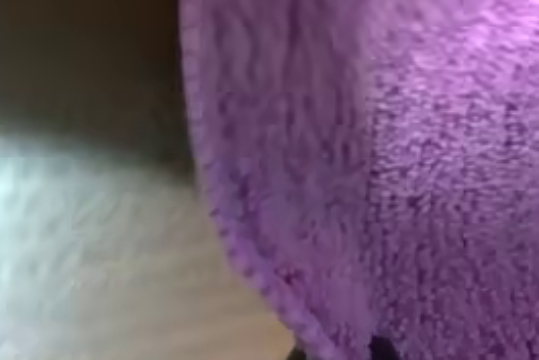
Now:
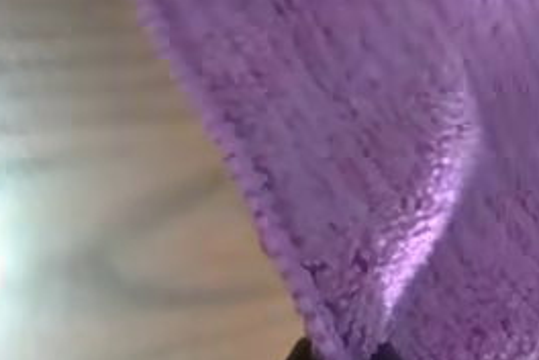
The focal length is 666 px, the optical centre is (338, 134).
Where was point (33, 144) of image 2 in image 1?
[146, 351]
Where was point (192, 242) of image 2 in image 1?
out of view
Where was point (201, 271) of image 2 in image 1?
out of view
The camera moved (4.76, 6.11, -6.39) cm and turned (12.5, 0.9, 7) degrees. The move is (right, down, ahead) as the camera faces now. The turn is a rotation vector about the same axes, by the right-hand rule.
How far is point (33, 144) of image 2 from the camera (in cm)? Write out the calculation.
Match in image 1: (146, 351)
Lens distortion: small
Without the rotation = (146, 351) rotated by (-12.5, -0.9, -7) degrees = (154, 555)
Disparity in y = 555 - 144 = 411 px
Pixels from centre = 555 - 134 = 421 px
Depth = (focal length * move down - pixels from centre * move ahead) / disparity = (666 * 6.11 - 421 * (-6.39)) / 411 = (4069.26 - (-2690.19)) / 411 = 6759.45 / 411 = 16.4 cm
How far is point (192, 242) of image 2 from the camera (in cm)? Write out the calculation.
Match in image 1: out of view, so can't triangulate
Depth by eye ≈ 20.9 cm
